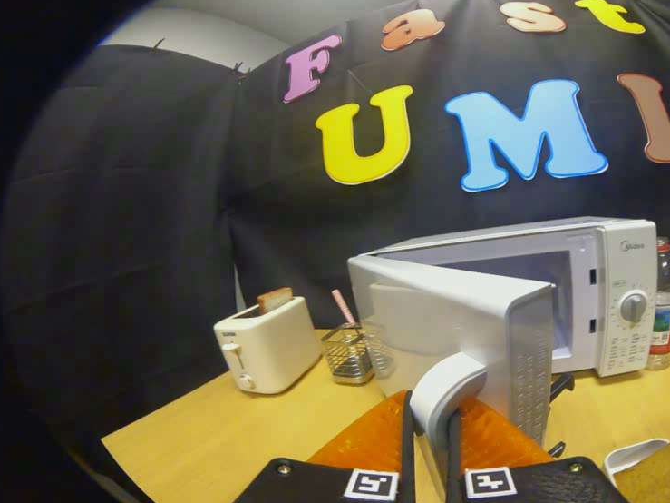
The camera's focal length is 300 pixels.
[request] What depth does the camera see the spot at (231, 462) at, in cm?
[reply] 28.3 centimeters
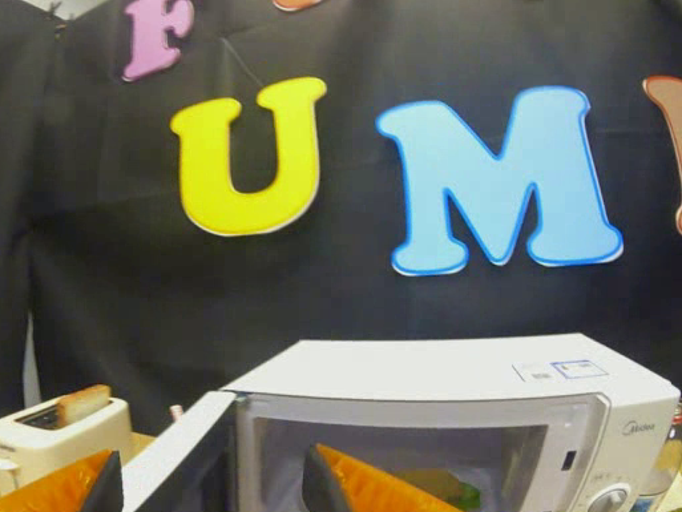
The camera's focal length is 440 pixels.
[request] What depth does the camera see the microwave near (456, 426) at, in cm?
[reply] 31.2 centimeters
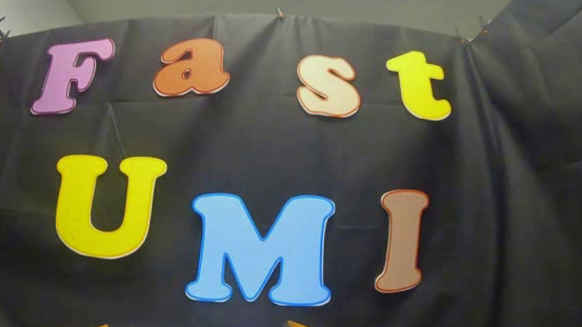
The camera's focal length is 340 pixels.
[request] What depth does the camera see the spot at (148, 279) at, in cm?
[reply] 71.3 centimeters
